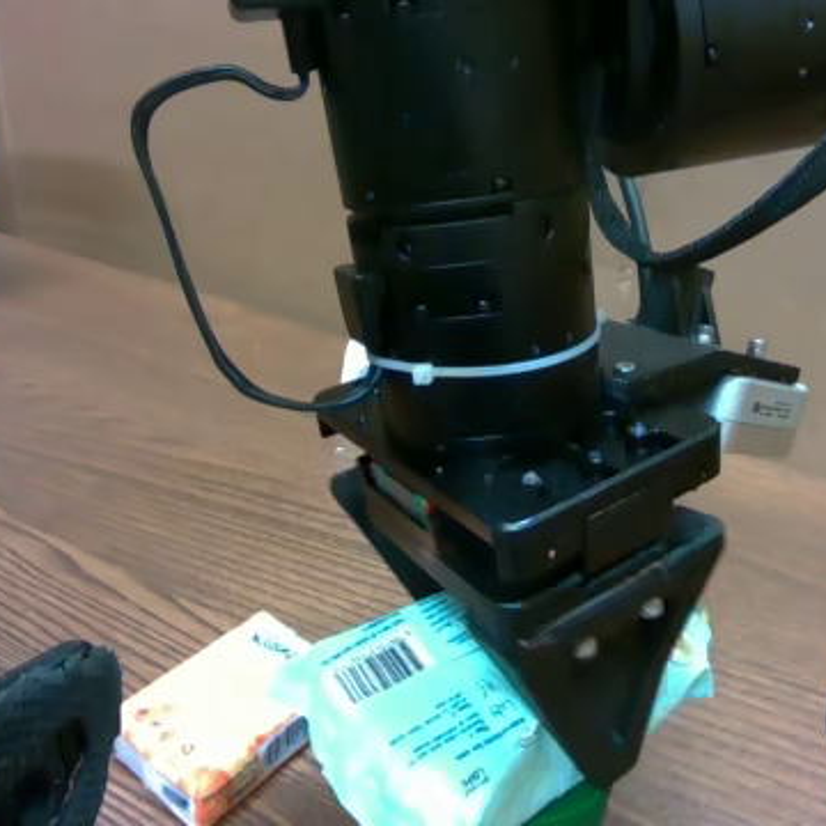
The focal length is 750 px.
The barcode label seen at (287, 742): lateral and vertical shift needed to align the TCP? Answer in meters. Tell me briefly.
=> About 0.074 meters to the left and 0.164 meters down.
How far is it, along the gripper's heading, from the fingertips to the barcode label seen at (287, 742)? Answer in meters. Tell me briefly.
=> 0.135 meters in the pointing direction.
